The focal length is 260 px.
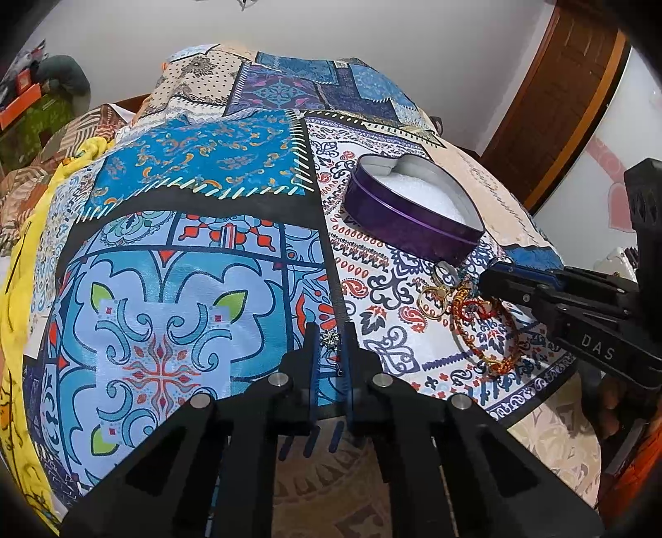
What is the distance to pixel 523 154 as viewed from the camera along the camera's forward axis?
1.388 m

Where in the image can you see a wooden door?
[558,95]

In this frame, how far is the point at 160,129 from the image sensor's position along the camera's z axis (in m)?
0.202

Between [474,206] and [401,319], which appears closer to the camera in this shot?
[401,319]

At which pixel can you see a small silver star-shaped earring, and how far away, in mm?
(329, 339), 127 mm

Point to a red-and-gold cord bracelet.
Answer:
[484,326]

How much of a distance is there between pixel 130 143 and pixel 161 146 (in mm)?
47

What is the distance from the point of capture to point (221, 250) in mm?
129

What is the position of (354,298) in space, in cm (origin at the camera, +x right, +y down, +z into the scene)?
(1.3, 1.8, 14.6)

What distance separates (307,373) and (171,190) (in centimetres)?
15.1

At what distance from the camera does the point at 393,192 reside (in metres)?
0.143

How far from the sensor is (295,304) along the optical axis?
0.434ft

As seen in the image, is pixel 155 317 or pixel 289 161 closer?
pixel 155 317

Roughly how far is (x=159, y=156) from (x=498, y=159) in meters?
2.277

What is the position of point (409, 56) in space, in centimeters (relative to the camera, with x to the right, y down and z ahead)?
(48.4, -131.5, 112.5)

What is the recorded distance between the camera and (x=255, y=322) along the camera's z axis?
0.119m

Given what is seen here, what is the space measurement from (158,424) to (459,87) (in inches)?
83.75

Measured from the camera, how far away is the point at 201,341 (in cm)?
10.6

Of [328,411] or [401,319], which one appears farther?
[401,319]

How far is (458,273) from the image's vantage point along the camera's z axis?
0.165 metres
